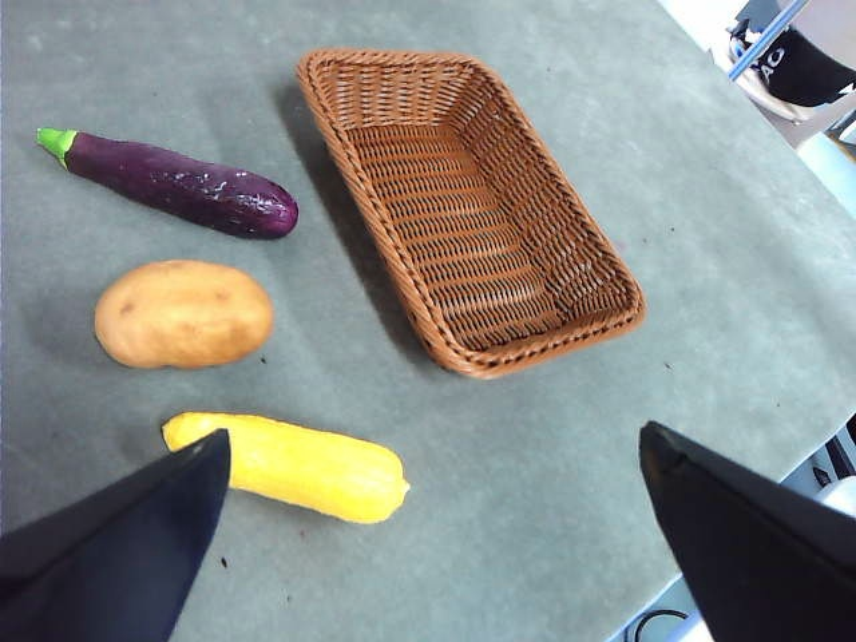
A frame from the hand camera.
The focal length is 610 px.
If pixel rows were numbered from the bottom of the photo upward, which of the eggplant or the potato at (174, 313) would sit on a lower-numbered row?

The potato

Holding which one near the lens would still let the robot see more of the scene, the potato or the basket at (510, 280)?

The potato

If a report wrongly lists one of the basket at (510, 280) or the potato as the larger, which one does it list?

The potato

